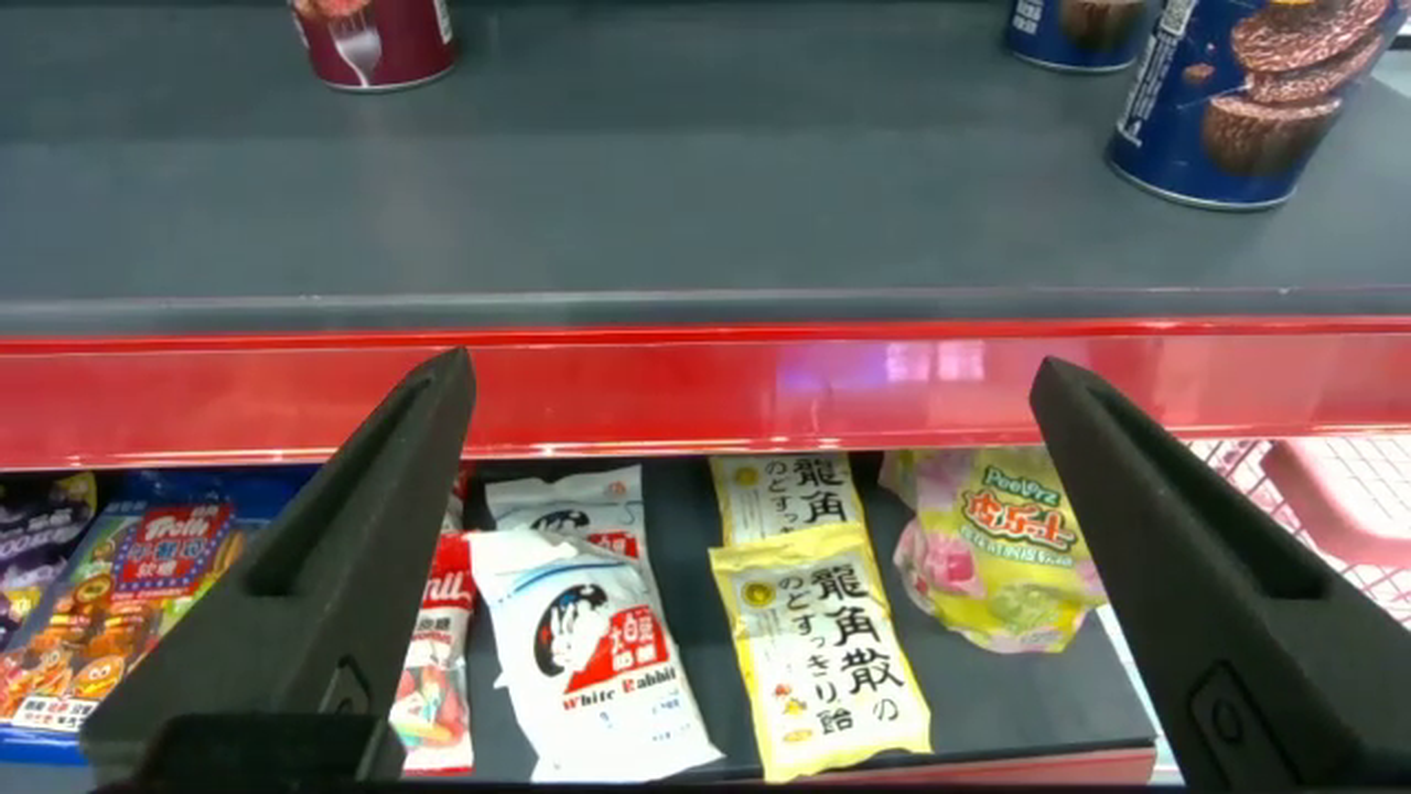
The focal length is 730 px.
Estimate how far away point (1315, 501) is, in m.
0.384
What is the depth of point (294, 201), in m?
0.229
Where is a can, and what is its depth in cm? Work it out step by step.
Pixel: (380, 43)
Edge pixels: (305, 46), (453, 46)
Size in pixels = 453 − 305 = 148 px
Real size ≈ 5.7 cm
Depth = focal length × real size ÷ size in pixels = 730 × 5.7 ÷ 148 = 28.1 cm
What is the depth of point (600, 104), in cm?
27.8
